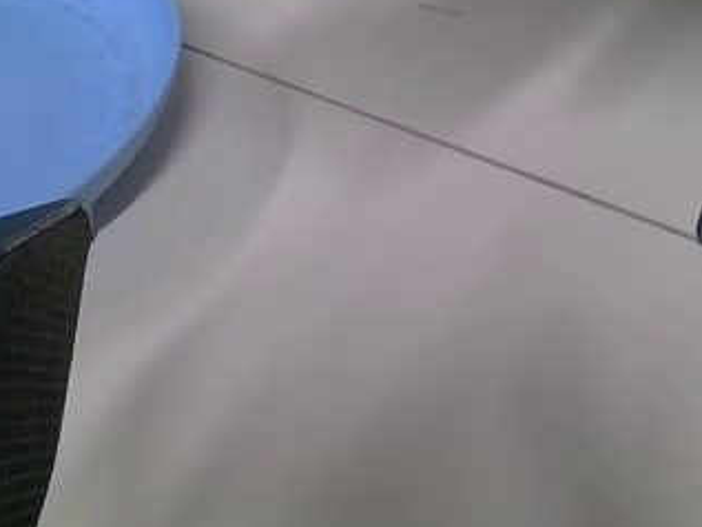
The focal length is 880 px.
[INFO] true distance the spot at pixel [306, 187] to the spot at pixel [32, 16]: 12.0 cm
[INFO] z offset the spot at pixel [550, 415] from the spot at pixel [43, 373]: 10.8 cm
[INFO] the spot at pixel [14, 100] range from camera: 26.1 cm
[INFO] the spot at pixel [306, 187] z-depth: 24.3 cm
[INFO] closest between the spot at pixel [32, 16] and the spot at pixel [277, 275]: the spot at pixel [277, 275]
